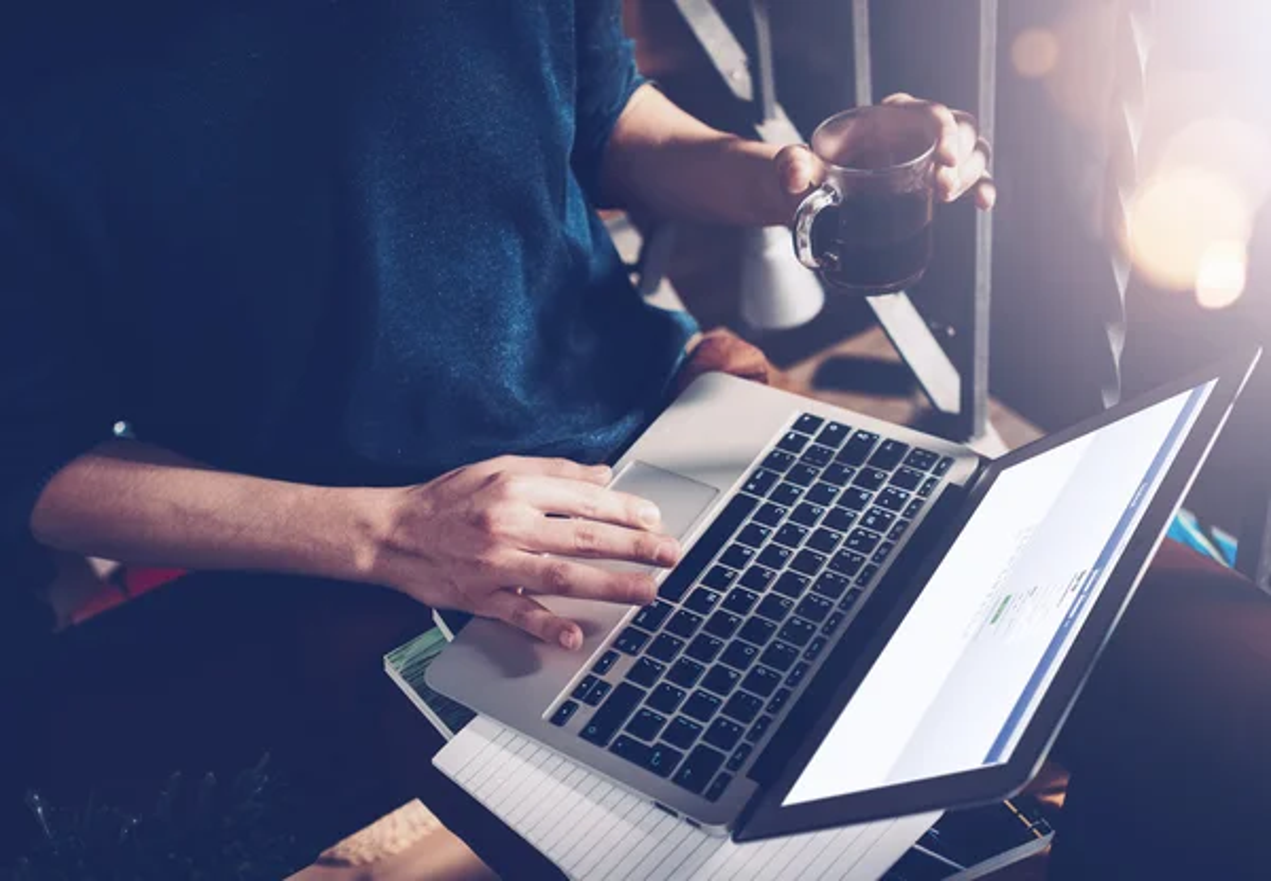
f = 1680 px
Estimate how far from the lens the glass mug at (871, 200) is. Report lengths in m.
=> Maybe 0.993 m.
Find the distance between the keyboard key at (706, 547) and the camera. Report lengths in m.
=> Looks like 0.988 m.
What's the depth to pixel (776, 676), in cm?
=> 90.4 cm.
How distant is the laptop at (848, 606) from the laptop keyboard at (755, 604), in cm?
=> It comes to 5.3 cm.
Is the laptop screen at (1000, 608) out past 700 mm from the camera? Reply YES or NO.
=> YES
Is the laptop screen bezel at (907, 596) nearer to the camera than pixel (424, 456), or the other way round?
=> Closer: the laptop screen bezel at (907, 596)
